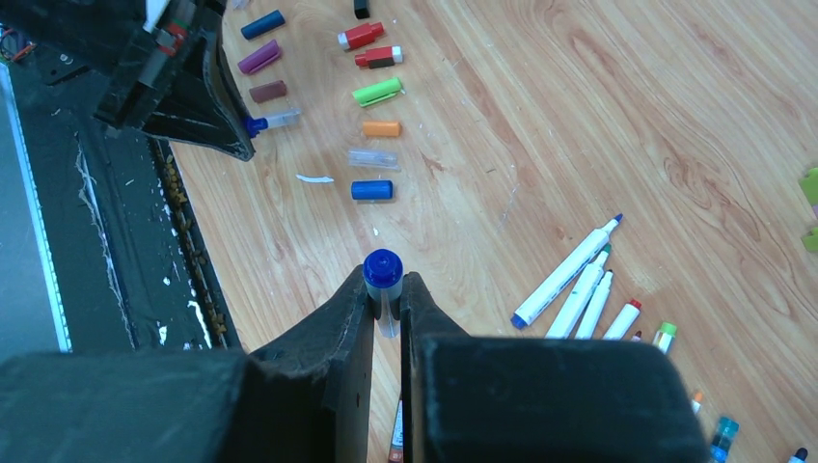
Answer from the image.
The real-world width of the blue cap at [382, 262] is close to 1 centimeter.
Looking through the camera, the purple cap at [265, 55] is about 38 centimeters away.
Straight-line distance, the purple cap at [265, 55] to the green pen at [379, 92]: 12 centimeters.
Out of the white pen at [581, 256] and the green pen at [379, 92], the one further from the camera is the green pen.
